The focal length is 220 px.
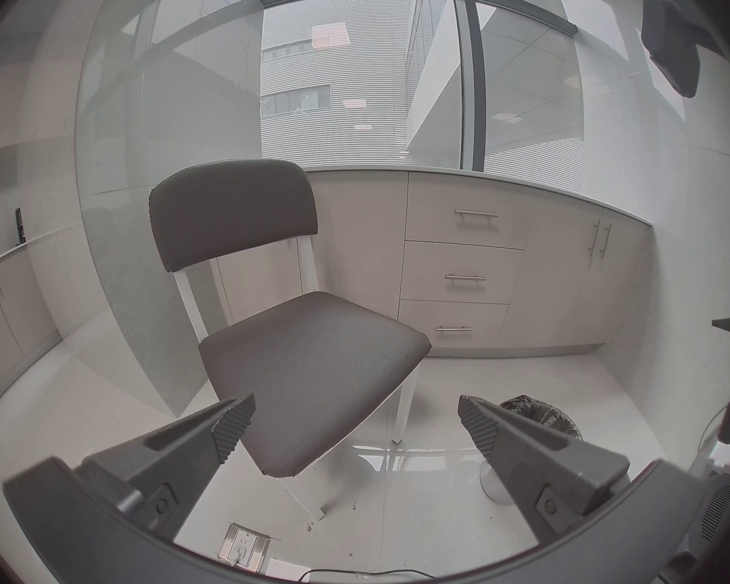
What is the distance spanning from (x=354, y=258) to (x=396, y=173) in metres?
0.319

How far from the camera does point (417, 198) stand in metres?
0.667

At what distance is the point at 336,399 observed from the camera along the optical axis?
0.315m

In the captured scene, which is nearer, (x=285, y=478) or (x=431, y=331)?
(x=285, y=478)

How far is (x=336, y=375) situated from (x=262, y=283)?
63.7 cm

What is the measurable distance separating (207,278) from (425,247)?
2.890ft

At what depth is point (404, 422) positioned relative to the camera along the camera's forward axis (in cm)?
59.2

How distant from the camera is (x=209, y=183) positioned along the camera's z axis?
1.179 ft

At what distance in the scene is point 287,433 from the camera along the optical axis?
0.257m

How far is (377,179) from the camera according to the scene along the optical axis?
0.650m

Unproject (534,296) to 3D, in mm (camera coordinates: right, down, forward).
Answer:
(693, 21, 781)

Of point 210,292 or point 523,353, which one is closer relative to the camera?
point 210,292

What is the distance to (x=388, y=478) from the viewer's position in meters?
0.539

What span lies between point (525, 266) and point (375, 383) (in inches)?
29.26

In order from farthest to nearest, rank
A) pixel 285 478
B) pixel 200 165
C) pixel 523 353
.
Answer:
pixel 523 353, pixel 200 165, pixel 285 478

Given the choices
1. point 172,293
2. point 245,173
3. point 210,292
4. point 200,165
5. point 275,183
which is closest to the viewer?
point 200,165

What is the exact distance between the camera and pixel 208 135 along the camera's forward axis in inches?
25.90

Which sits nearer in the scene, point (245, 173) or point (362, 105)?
point (245, 173)

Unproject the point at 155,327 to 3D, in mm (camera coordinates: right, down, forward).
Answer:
(-706, 125, 555)

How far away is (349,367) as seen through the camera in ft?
1.226

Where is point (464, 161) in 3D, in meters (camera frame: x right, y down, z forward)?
(0.543, -0.697, 1.032)

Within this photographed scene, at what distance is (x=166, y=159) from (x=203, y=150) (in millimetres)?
201

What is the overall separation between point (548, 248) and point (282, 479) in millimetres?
1008
